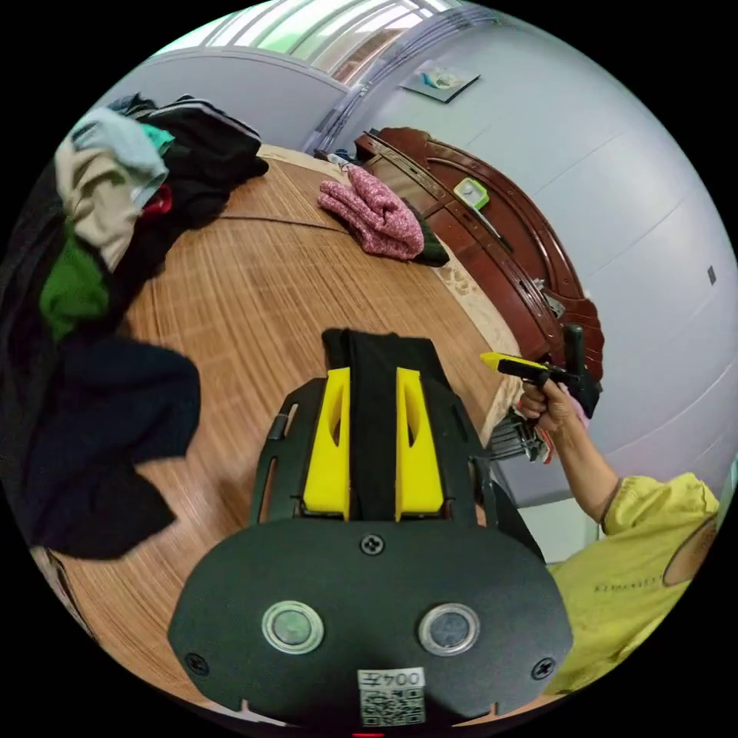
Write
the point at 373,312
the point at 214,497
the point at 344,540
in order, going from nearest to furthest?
the point at 344,540 < the point at 214,497 < the point at 373,312

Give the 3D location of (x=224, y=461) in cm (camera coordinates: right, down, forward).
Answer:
(-20.2, 11.7, 24.5)

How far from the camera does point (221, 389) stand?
285mm

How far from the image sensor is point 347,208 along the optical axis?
680 millimetres

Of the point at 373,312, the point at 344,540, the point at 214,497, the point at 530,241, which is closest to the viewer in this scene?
the point at 344,540

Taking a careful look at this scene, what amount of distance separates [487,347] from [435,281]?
458 millimetres

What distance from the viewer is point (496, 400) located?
2.759ft

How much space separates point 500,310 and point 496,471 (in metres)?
1.52

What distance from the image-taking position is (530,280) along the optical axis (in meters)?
1.09

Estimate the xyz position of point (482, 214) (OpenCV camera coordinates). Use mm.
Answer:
(823, -1191, 1214)

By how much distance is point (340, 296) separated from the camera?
54.8 centimetres

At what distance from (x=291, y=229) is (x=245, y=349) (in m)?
0.46

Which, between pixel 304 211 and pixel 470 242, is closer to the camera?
pixel 304 211

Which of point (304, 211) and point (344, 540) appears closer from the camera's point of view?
point (344, 540)

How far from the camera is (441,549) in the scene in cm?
4.5

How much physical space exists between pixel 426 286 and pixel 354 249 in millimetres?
413

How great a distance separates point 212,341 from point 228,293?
118 mm

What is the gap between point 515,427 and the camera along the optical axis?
115.8 cm

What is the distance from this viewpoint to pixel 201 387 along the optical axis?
26.6cm

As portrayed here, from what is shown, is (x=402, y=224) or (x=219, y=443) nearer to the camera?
(x=219, y=443)

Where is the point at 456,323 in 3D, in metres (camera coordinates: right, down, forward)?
(0.404, -0.253, 0.965)

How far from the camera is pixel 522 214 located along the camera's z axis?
106.0 centimetres

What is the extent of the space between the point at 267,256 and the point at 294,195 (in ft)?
1.60
